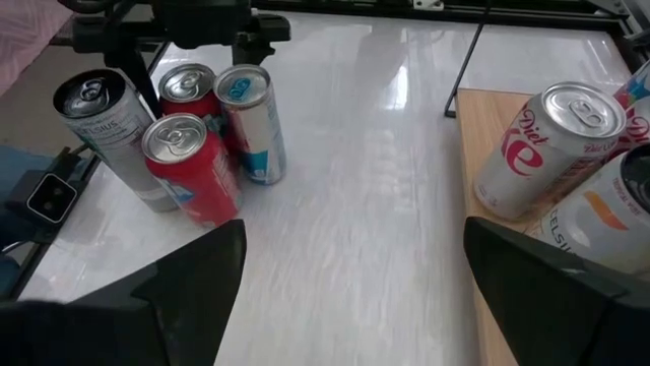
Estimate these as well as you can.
Assess if the pink-lettered can at pixel x=537, y=153 is at a larger distance from the camera than pixel x=296, y=60. -> no
State how much farther from the camera pixel x=461, y=337 is than pixel x=208, y=270. In cm, please. -> 22.6 cm
Please tell me the depth of pixel x=145, y=95 as seen from the camera. In cm, please. -> 29.3 cm
